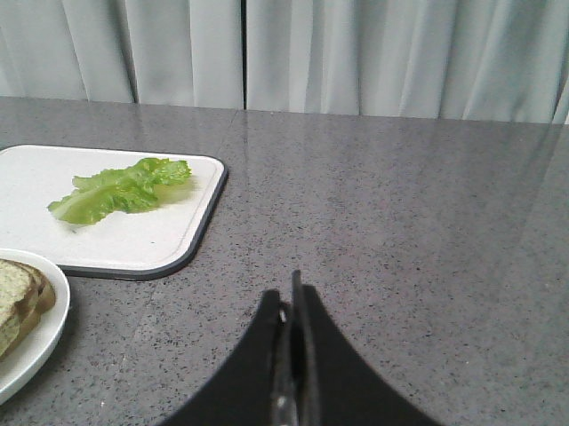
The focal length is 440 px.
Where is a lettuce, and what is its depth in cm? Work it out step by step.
Pixel: (125, 190)
Edges: (49, 210), (190, 172)
Size in pixels = √((190 - 49)² + (210 - 172)²) = 146 px
Real size ≈ 15.0 cm
Depth = focal length × real size / size in pixels = 440 × 15.0 / 146 = 45.2 cm
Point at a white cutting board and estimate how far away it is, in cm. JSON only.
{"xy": [140, 246], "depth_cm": 42.7}
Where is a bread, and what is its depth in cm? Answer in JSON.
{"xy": [27, 292], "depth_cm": 33.0}
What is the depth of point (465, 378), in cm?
31.6
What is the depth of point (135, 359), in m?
0.320
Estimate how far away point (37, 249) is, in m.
0.420
